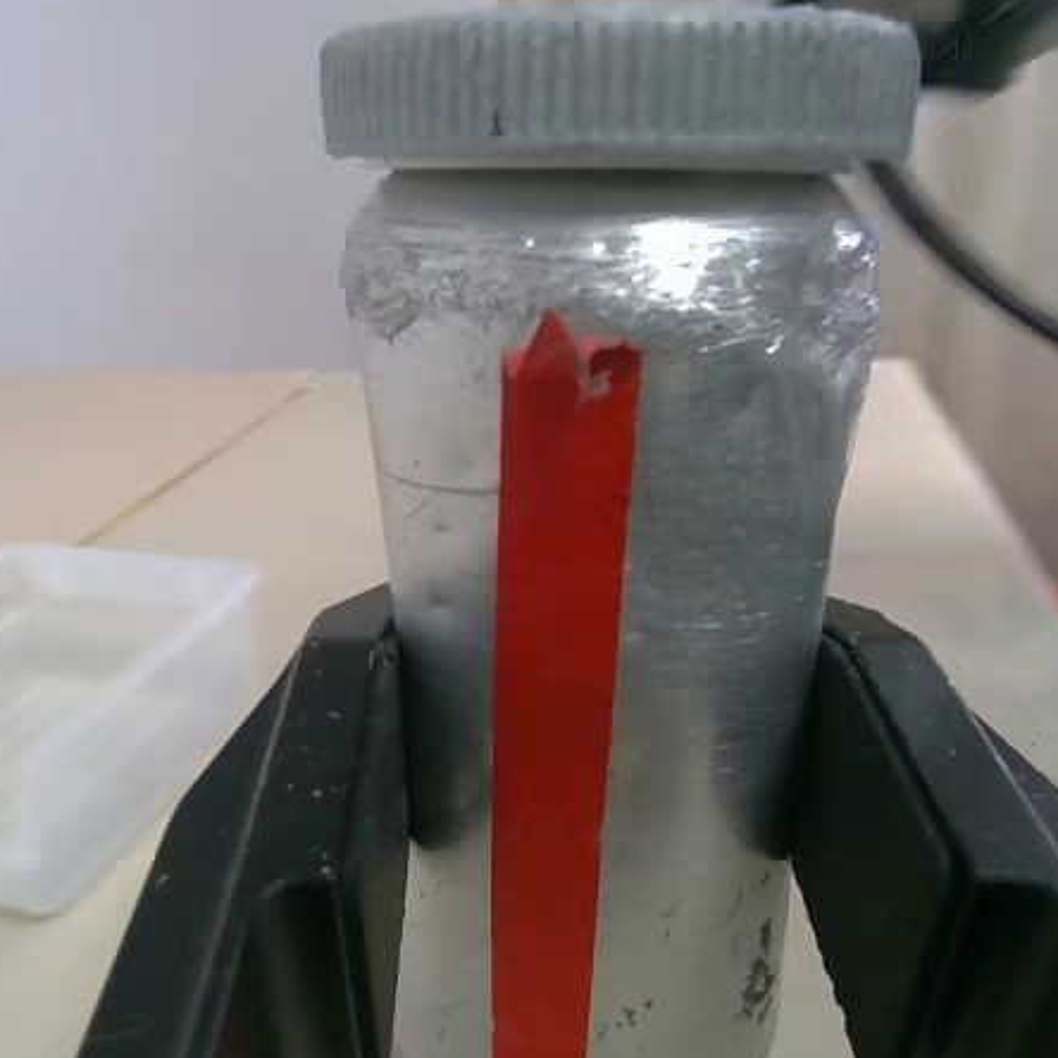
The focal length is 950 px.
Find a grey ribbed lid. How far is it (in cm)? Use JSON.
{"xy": [620, 94], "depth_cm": 5.9}
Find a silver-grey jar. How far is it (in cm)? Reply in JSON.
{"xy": [604, 701], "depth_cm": 7.1}
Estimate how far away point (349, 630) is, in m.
0.083
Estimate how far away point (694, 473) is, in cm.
6.6
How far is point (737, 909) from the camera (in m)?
0.085
